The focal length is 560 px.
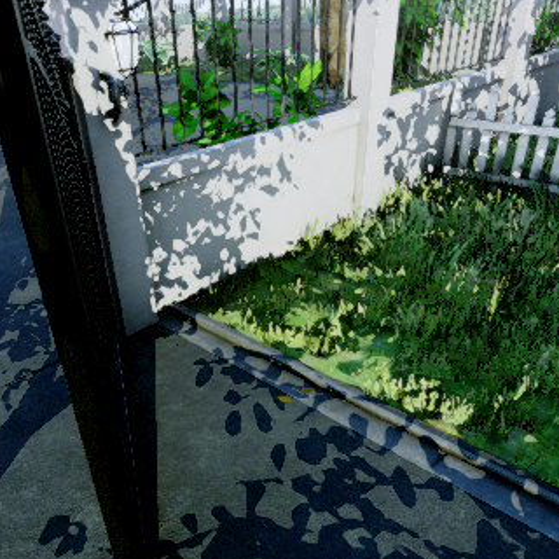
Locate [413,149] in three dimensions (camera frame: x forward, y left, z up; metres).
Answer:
(7.44, -1.59, 1.51)

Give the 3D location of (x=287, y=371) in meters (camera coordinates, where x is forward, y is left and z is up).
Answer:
(4.20, -0.05, -0.71)

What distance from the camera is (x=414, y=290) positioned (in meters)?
5.36

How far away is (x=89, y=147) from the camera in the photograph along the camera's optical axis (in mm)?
3998

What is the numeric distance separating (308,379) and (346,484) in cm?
105

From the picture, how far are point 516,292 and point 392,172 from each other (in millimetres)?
2481

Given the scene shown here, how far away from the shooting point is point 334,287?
5.43m

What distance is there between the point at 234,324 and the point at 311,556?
98.0 inches

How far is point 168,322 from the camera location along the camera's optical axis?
4.89 meters

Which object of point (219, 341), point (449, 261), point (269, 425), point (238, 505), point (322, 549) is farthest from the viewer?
point (449, 261)

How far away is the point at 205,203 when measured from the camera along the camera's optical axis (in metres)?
5.09

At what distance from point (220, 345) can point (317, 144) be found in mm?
2521

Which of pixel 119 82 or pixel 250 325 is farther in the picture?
pixel 250 325

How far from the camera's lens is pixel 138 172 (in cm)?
446

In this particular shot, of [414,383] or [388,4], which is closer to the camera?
[414,383]

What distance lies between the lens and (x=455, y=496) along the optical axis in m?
3.08

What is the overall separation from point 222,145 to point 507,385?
9.94 feet

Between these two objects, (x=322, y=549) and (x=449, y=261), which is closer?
(x=322, y=549)

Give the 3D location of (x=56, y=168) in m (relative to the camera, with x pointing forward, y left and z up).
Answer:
(1.85, 0.73, 0.35)

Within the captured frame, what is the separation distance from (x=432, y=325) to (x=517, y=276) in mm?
1139

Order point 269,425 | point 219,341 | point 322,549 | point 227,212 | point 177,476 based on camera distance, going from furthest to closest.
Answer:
point 227,212
point 219,341
point 269,425
point 177,476
point 322,549

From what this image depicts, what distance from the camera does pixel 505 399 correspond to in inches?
154

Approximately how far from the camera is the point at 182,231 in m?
4.98
